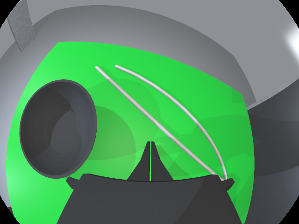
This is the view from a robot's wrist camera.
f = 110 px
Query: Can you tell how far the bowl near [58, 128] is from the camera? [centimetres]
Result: Approximately 9cm.
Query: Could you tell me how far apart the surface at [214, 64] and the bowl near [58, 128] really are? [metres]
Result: Approximately 2.99m.
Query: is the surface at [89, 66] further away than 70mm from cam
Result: Yes.
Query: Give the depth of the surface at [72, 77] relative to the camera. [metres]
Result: Approximately 0.13m.
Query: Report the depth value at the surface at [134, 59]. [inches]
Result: Approximately 7in.
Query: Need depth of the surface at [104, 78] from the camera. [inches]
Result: Approximately 6in.
